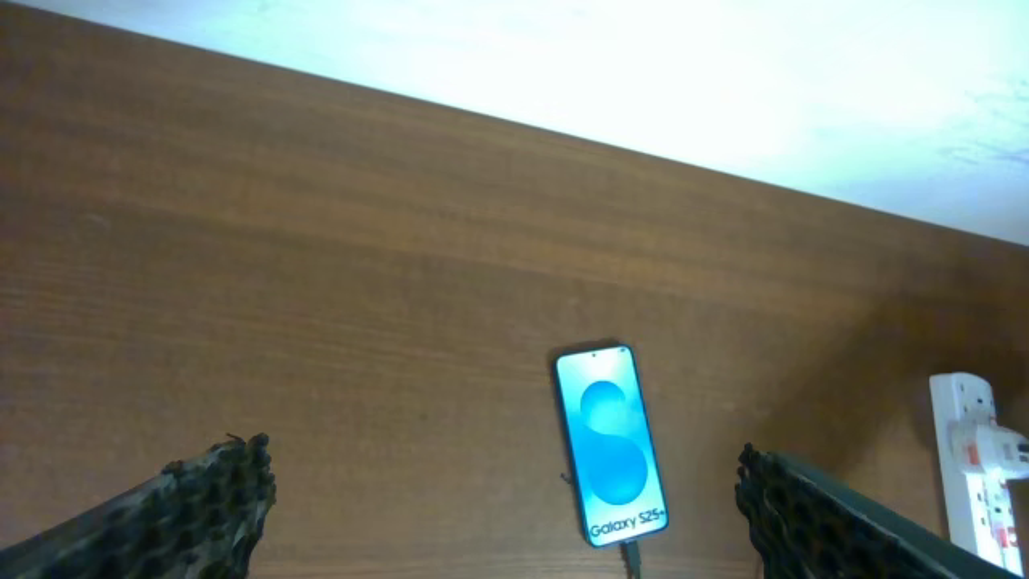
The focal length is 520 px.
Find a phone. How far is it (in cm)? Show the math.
Location: (619, 489)
Opposite edges: (594, 350), (629, 540)
Apparent size = √((629 - 594)² + (540 - 350)²) = 193 px
Actual size ≈ 15.9 cm
Depth = focal length × actual size / apparent size = 520 × 15.9 / 193 = 42.8 cm
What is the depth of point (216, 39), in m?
0.428
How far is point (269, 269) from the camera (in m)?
0.411
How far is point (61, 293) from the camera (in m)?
0.367
